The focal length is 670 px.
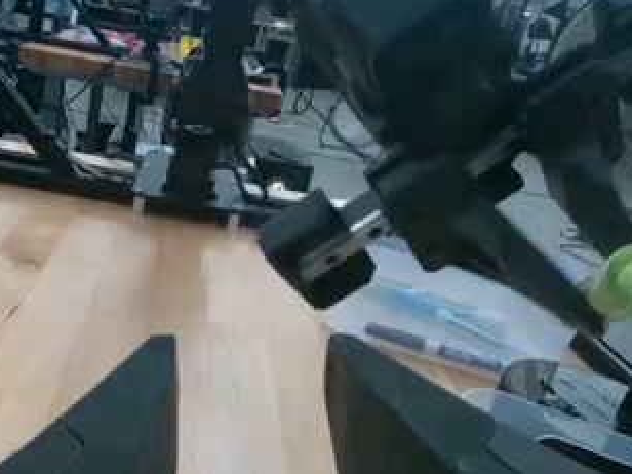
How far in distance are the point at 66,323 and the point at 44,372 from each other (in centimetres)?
7.5

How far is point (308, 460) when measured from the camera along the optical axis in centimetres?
42.2

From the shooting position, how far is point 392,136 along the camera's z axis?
27.3 cm

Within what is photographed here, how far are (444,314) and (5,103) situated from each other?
0.55 metres

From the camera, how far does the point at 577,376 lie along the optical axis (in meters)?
0.55

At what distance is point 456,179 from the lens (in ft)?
0.89

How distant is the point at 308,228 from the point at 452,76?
0.08m

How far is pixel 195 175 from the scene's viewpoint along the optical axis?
776 mm

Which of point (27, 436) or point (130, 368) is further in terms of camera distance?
point (27, 436)

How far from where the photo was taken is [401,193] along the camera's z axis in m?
0.27

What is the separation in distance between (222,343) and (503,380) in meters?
0.21

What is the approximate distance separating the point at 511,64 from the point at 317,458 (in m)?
0.27

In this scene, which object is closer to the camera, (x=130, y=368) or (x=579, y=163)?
(x=130, y=368)

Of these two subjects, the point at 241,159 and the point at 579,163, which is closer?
the point at 579,163

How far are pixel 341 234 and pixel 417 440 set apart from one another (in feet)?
0.70

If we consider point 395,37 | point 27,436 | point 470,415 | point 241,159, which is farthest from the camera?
point 241,159

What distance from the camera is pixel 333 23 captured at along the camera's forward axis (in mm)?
264

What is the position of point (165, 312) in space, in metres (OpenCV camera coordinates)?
(-0.129, 0.065, 0.558)

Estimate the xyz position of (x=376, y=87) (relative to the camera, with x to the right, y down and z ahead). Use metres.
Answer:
(0.021, -0.055, 0.258)

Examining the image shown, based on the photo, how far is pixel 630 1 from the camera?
0.872ft

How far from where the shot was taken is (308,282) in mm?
288

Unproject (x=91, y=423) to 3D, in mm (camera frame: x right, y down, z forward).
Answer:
(-25, 21, 71)

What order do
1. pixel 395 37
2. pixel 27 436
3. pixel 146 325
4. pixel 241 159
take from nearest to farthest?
pixel 395 37 < pixel 27 436 < pixel 146 325 < pixel 241 159
